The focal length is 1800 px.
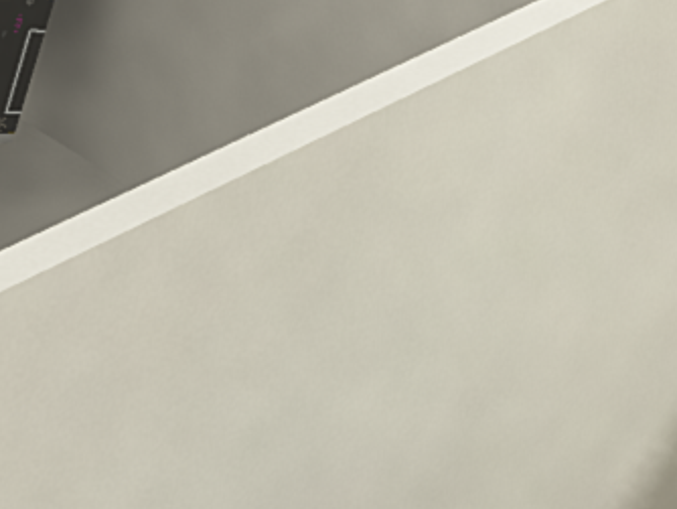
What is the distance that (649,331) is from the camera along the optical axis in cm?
35.3

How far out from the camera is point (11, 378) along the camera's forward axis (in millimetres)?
235

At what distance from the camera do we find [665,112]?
32.3 cm

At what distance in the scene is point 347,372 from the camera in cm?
28.7

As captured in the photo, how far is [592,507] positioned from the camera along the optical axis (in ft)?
1.203

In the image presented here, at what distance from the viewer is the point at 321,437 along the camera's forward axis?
28.9 centimetres
